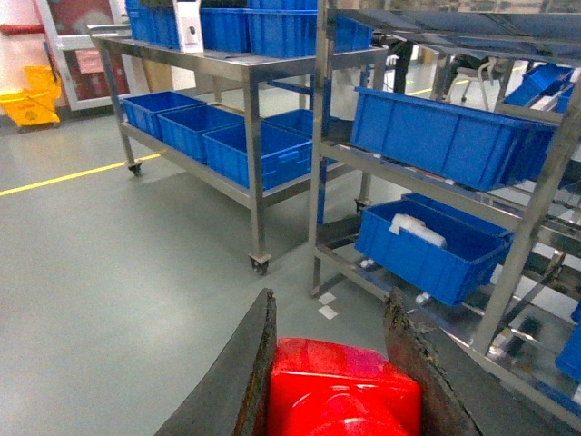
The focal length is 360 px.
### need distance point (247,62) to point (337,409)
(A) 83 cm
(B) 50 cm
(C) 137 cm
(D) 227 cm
(C) 137 cm

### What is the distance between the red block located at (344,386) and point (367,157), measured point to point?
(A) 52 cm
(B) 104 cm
(B) 104 cm

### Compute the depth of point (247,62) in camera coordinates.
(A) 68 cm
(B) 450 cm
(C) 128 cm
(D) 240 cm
(C) 128 cm

